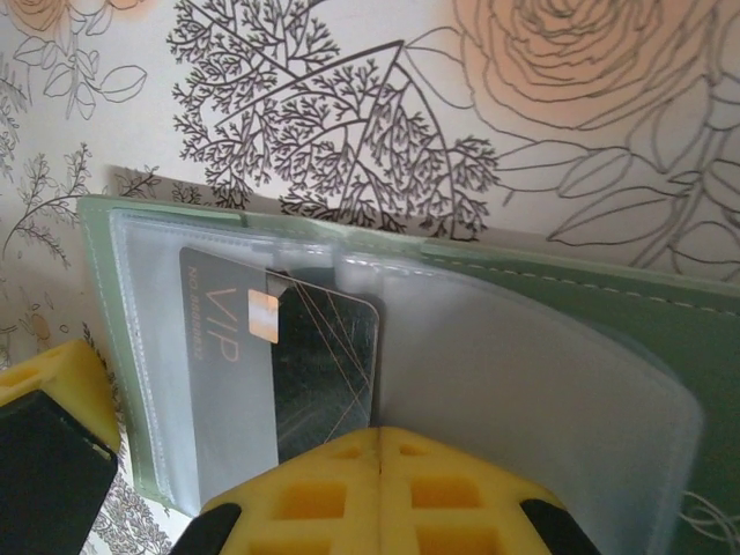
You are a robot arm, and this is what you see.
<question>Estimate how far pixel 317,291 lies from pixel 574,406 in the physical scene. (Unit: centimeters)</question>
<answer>Approx. 5.5 cm</answer>
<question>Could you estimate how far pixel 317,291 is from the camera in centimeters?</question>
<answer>Approx. 9.8 cm</answer>
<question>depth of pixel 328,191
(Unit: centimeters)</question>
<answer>Approx. 9.4 cm</answer>
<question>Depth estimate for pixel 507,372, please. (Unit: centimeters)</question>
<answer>Approx. 8.3 cm</answer>
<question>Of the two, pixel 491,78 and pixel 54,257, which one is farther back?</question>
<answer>Pixel 54,257</answer>
